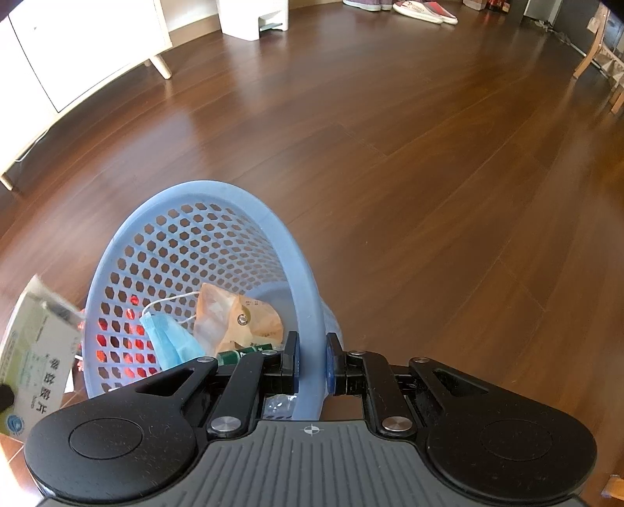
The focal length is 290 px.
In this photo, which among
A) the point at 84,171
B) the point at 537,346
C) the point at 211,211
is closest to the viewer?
the point at 211,211

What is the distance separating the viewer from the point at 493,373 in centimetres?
29.0

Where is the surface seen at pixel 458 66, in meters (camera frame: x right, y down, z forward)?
(0.395, -0.557, 0.575)

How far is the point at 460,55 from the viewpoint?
611 millimetres

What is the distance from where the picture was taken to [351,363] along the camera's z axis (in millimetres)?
96

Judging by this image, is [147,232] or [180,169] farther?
[180,169]

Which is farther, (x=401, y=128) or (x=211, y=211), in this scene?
(x=401, y=128)

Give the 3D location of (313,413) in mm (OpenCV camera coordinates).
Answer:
(1, 57, 111)

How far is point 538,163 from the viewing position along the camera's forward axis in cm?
43.1

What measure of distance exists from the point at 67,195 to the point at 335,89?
0.558m

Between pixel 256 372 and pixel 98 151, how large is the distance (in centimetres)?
62.9

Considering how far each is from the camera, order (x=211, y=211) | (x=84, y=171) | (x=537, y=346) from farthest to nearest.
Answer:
(x=84, y=171) > (x=537, y=346) > (x=211, y=211)

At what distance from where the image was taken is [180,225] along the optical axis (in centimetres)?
18.2

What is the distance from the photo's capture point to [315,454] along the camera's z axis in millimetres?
48

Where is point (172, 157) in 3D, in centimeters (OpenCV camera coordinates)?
(-22.6, -19.0, 41.9)

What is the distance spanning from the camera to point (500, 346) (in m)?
0.303

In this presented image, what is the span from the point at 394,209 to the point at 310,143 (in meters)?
0.164

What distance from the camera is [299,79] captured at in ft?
1.644

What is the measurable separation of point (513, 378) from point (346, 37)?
0.852 m

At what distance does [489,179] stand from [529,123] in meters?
0.324

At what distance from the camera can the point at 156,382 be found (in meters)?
0.072

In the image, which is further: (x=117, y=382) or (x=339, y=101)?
(x=339, y=101)

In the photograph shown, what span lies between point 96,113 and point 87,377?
2.378 feet
